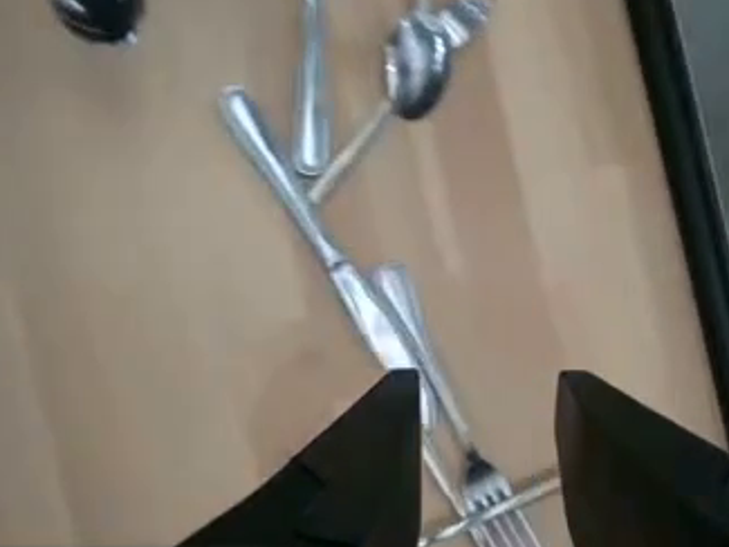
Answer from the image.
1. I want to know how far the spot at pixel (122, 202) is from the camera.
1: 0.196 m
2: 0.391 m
2
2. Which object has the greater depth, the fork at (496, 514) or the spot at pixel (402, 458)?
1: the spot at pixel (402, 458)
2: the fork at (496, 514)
2
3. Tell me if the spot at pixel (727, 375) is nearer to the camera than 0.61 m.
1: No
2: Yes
2
